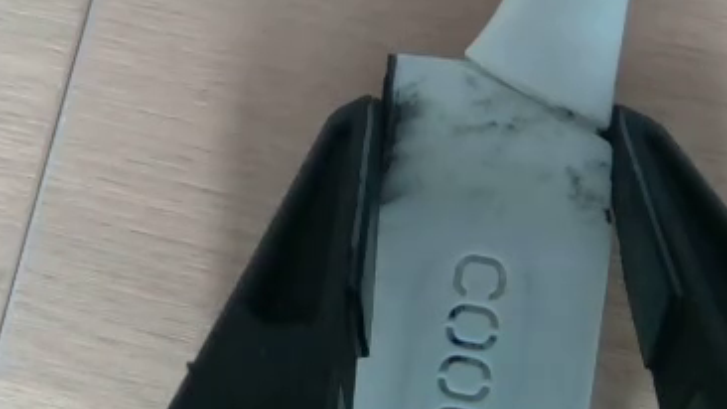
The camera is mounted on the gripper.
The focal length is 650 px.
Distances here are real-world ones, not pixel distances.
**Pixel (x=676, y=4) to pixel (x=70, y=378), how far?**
around 14.6 cm

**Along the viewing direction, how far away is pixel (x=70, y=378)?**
around 13.8 cm

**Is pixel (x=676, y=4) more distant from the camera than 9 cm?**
yes

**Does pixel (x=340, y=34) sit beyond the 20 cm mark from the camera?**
no

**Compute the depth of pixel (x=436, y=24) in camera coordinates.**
around 13.5 cm

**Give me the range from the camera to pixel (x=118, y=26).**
around 14.3 cm

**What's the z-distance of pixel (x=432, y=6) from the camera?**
around 13.6 cm

